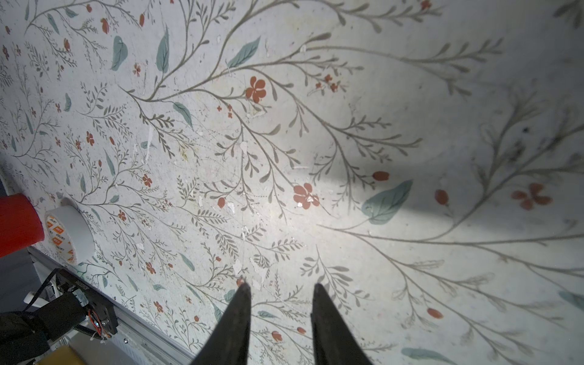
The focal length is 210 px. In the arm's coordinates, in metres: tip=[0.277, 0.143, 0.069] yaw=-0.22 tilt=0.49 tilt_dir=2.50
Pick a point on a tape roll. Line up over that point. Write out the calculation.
Tape roll: at (70, 232)
Going straight down, the gripper lands at: (316, 231)
Gap right in the image ≈ -0.369 m
Gap up in the image ≈ -0.082 m
Image right, in the arm's axes = (cos(yaw), sin(yaw)) = (cos(-0.22), sin(-0.22)) = (0.976, -0.218)
Image up, in the arm's axes = (-sin(yaw), cos(yaw)) = (0.218, 0.976)
Move = gap right · image right + gap up · image up = -0.369 · (0.976, -0.218) + (-0.082) · (0.218, 0.976) = (-0.378, 0.000) m
New position = tip + move = (0.277, 0.143) + (-0.378, 0.000) = (-0.101, 0.143) m
Distance to move = √((-0.378)² + 0.000²) = 0.378 m
Already lined up (within 0.02 m)? 0.378 ≥ 0.02, so no
